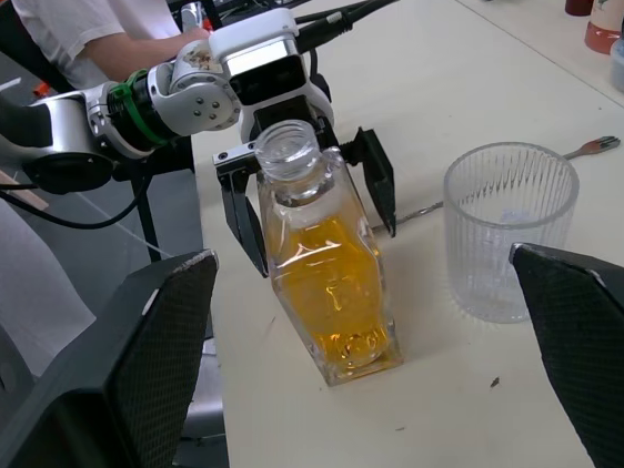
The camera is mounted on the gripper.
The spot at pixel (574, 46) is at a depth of 455 mm.
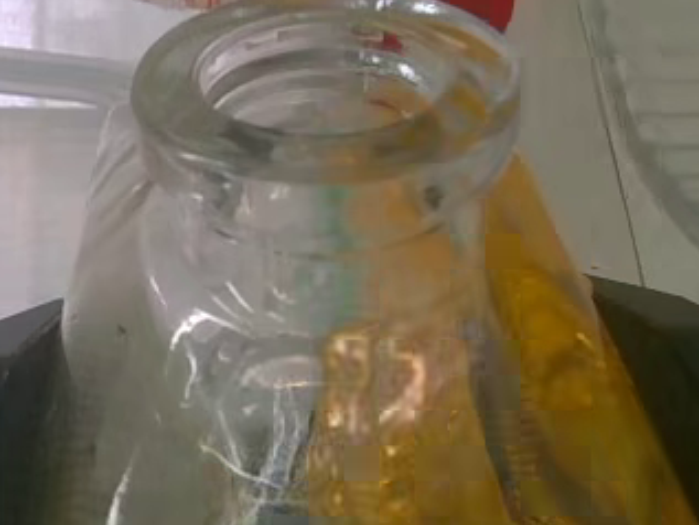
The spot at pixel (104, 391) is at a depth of 77 mm.
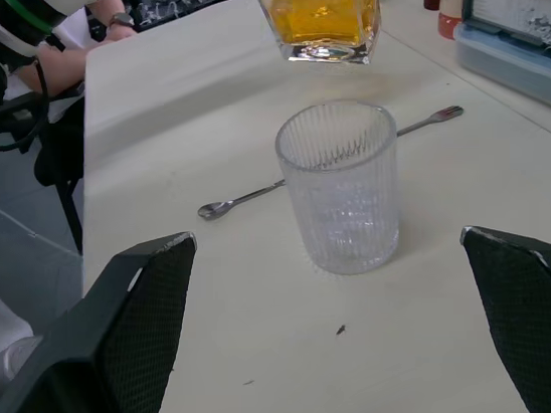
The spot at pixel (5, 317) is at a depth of 945 mm.
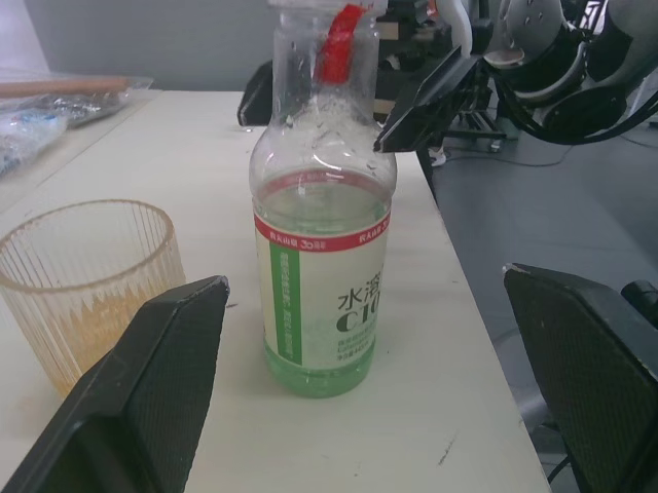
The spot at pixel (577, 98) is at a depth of 287 mm.
